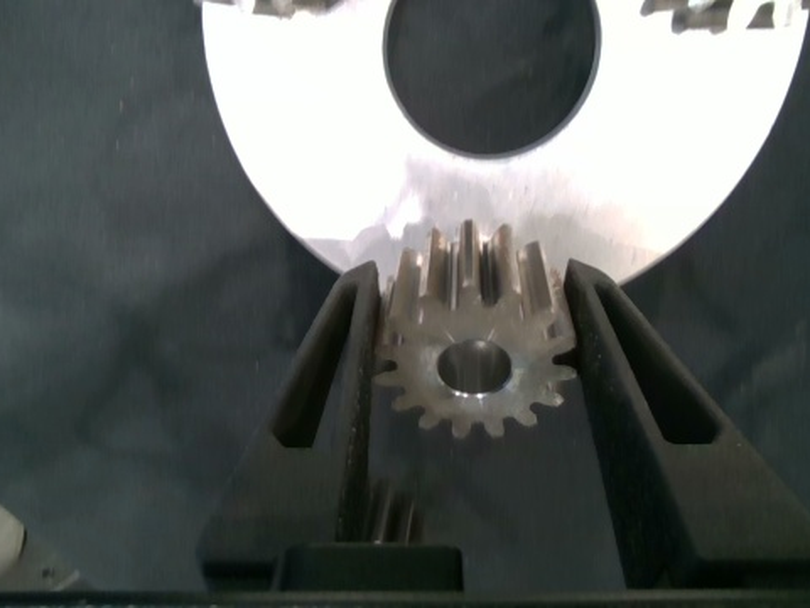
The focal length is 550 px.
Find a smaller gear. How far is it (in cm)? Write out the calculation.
Pixel: (473, 352)
Edges: (385, 324), (574, 336)
Apparent size = sqrt((574 - 385)**2 + (336 - 324)**2) = 189 px
Real size ~ 3.6 cm
Depth = focal length * real size / apparent size = 550 * 3.6 / 189 = 10.5 cm
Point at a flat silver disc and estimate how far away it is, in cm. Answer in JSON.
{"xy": [309, 152], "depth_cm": 14.3}
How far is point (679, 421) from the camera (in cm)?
8.4
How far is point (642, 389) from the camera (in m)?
0.092
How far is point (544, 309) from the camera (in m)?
0.101
